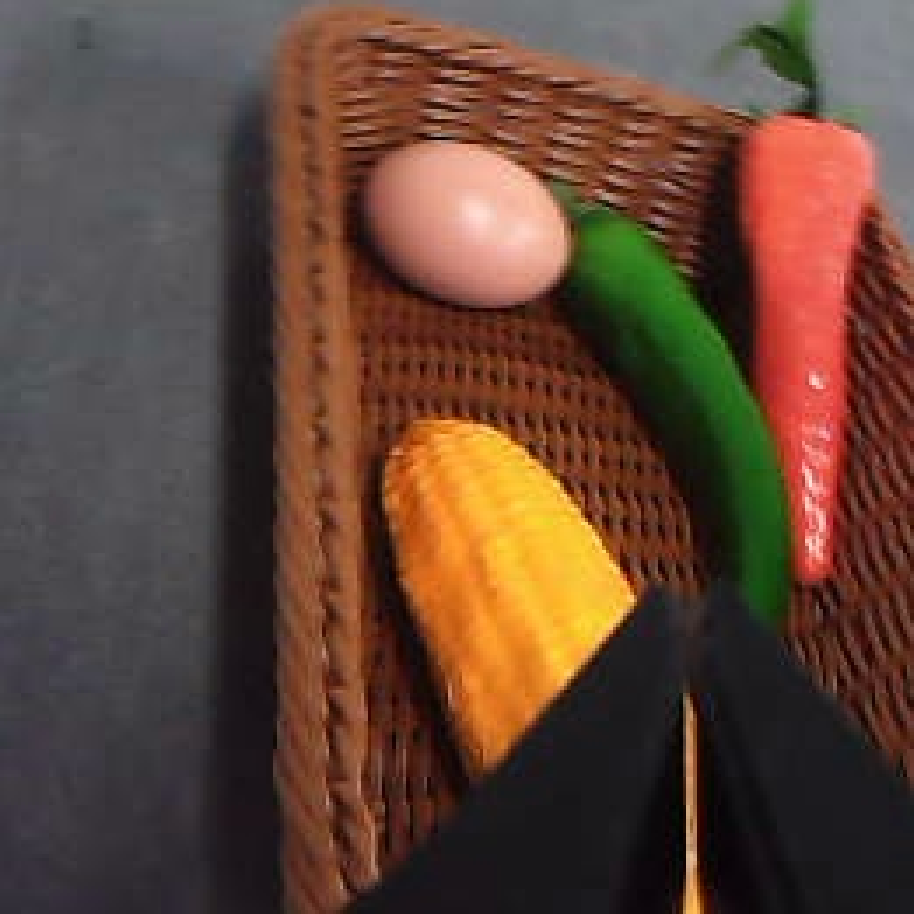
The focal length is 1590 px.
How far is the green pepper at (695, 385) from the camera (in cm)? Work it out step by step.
Physical span ≈ 3.1 cm
Edge pixels: (641, 417), (736, 363)
Apparent span = sqrt((736 - 641)^2 + (417 - 363)^2) = 109 px
Distance = focal length * physical span / apparent span = 1590 * 3.1 / 109 = 45.2 cm
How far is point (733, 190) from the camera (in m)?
0.500
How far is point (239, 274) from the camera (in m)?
0.439
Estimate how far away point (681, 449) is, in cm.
43.1
